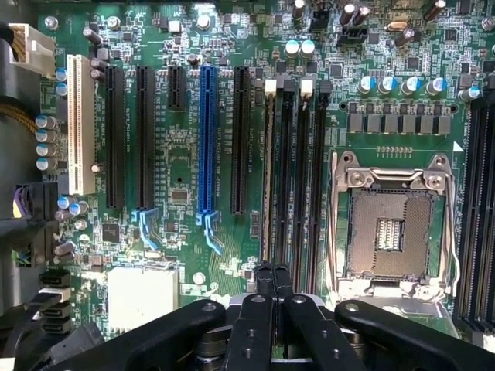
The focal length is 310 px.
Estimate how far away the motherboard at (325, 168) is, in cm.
19.6
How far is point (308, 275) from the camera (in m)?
0.195
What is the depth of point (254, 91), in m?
0.191
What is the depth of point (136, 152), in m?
0.197
